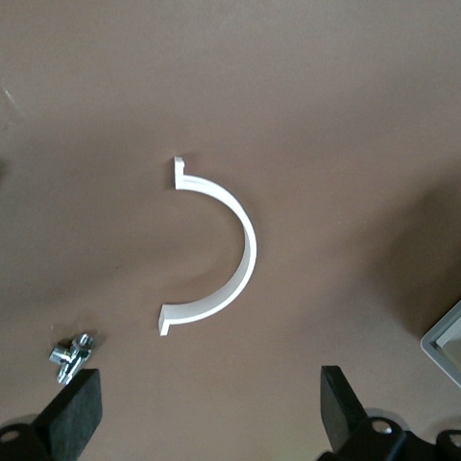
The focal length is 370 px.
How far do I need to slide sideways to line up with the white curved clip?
Left 5.9 centimeters
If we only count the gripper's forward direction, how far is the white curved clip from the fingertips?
24.3 centimeters
